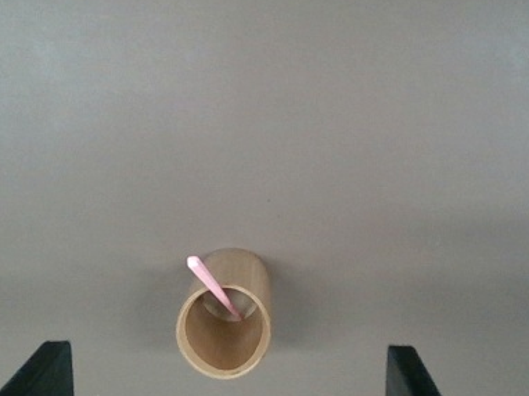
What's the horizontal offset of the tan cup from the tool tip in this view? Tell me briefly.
2.8 centimeters to the left, more or less.
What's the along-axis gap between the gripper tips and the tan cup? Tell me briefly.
Estimated 32.3 centimeters.
